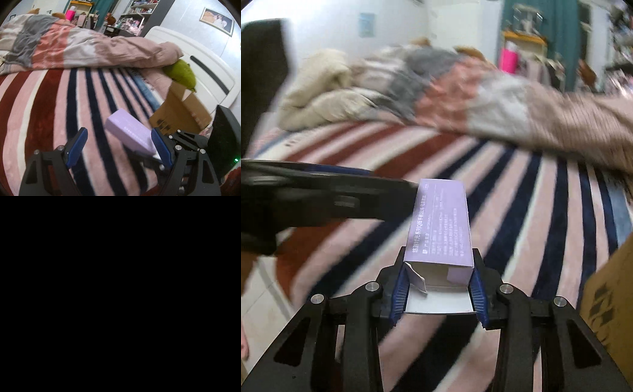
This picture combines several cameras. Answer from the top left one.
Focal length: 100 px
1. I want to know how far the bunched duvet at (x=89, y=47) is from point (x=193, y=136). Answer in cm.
51.0
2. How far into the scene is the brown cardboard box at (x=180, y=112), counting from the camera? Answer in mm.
216
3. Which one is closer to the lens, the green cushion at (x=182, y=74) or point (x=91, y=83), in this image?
point (x=91, y=83)
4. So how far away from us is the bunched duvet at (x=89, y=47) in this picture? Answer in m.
0.396
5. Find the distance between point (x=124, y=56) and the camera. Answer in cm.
47.6
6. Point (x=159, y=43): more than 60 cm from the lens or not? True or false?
True
